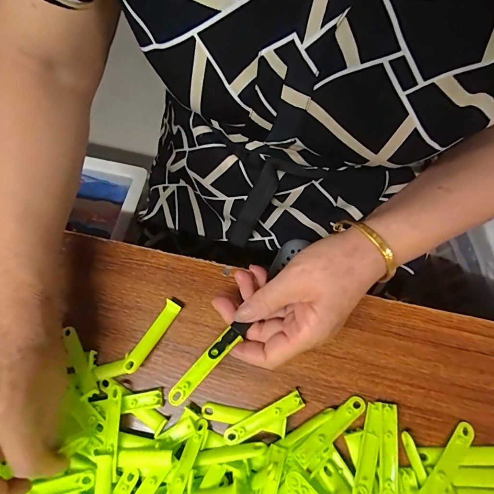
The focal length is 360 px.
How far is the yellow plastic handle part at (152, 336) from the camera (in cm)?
34.3
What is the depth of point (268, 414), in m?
0.310
